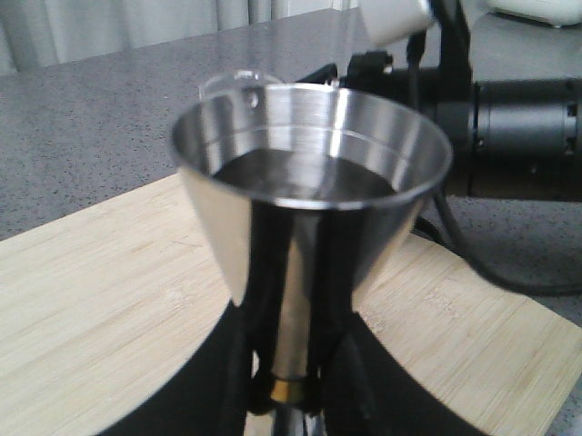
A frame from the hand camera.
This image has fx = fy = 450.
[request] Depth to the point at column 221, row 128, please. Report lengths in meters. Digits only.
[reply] 0.094
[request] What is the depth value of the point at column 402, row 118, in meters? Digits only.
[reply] 0.094
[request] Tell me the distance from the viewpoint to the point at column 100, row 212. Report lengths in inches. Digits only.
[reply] 12.0
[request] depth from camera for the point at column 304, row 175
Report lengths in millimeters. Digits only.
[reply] 100
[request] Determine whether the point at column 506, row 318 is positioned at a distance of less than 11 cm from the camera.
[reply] no
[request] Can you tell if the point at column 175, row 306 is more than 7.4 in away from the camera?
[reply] yes
